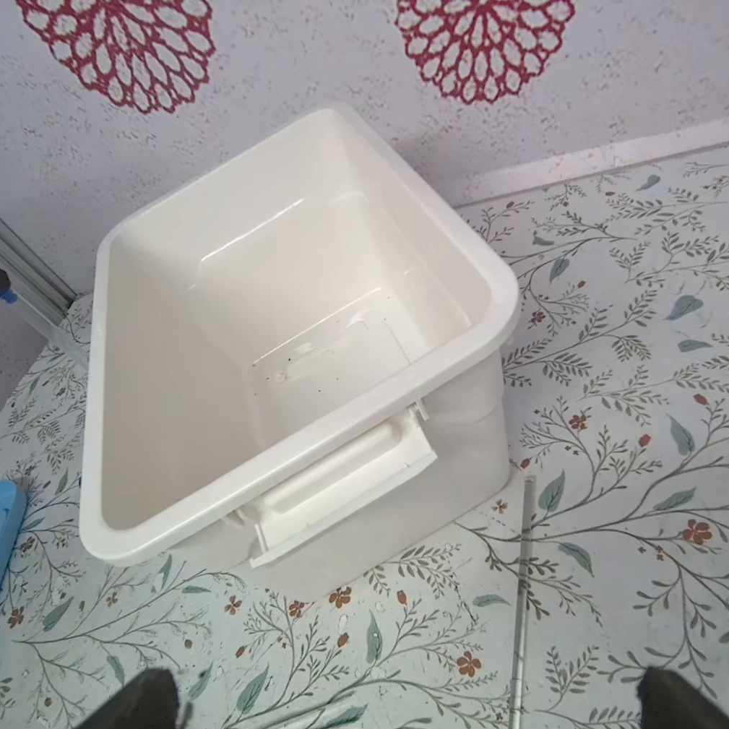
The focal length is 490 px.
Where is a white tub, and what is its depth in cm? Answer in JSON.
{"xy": [503, 308], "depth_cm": 21.9}
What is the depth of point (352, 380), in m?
0.469
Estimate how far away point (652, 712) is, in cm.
9.1
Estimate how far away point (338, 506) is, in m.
0.237
